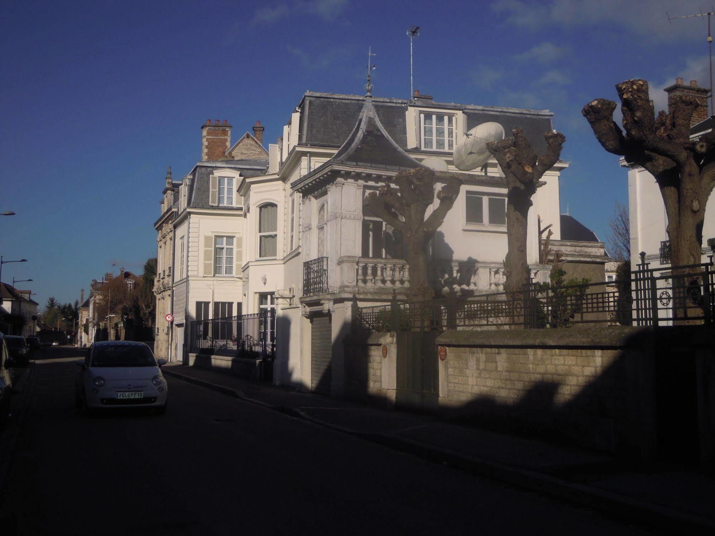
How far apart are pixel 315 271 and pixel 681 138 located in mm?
11556

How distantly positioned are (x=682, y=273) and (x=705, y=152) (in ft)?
6.33

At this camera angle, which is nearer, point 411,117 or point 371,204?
point 371,204

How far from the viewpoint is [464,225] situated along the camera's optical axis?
21359 millimetres

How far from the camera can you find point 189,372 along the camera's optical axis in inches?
1271

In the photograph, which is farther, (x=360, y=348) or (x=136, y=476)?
(x=360, y=348)

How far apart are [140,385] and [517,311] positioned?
777 cm

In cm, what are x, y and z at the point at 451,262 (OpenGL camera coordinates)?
(267, 16, -2047)

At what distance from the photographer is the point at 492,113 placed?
95.3 ft

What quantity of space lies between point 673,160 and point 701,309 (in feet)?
9.84

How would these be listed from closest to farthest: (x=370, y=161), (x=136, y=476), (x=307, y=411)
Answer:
1. (x=136, y=476)
2. (x=307, y=411)
3. (x=370, y=161)

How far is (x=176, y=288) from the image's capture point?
44.8 meters

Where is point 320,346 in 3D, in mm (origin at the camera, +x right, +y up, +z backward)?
(-1090, -2327, -21281)

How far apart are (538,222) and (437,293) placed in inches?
334

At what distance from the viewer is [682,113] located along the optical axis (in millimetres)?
11633

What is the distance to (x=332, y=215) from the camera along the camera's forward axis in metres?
20.0

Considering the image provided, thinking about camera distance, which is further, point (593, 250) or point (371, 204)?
point (593, 250)

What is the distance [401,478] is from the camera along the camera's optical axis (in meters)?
8.88

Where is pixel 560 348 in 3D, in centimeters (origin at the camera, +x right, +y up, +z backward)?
(317, -125, -1122)

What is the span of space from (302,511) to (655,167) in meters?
8.38

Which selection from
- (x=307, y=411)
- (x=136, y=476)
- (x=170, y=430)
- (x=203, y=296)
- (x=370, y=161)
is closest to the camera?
(x=136, y=476)

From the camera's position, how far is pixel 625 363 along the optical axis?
388 inches

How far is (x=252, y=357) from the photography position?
89.8 feet
